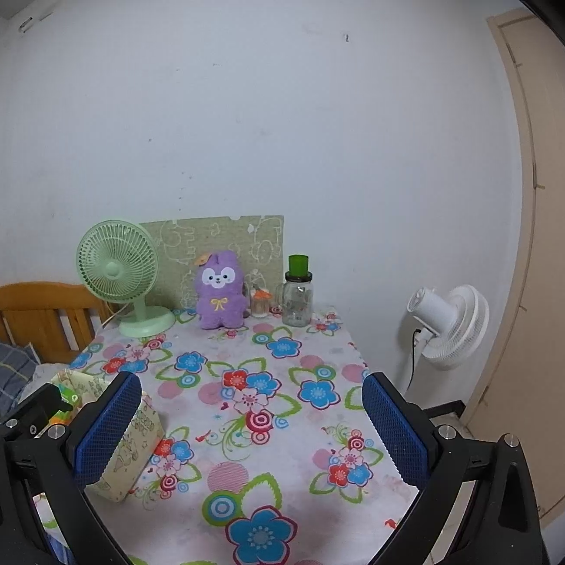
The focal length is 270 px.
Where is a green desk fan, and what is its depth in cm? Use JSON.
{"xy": [116, 254], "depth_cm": 57.3}
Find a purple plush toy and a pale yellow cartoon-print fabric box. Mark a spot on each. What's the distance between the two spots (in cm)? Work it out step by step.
Purple plush toy: pixel (220, 277), depth ≈ 73.8 cm
Pale yellow cartoon-print fabric box: pixel (143, 436), depth ≈ 32.8 cm
Difference in the image plane ≈ 26.7 cm
Depth difference = 73.8 - 32.8 = 41.0 cm
Straight-line distance = √(difference in the image plane² + depth difference²) = √(26.7² + 41.0²) = 48.9 cm
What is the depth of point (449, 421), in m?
1.07
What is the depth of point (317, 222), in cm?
76.5
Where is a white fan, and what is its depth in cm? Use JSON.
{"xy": [454, 322], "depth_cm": 64.7}
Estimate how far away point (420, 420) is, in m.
0.07
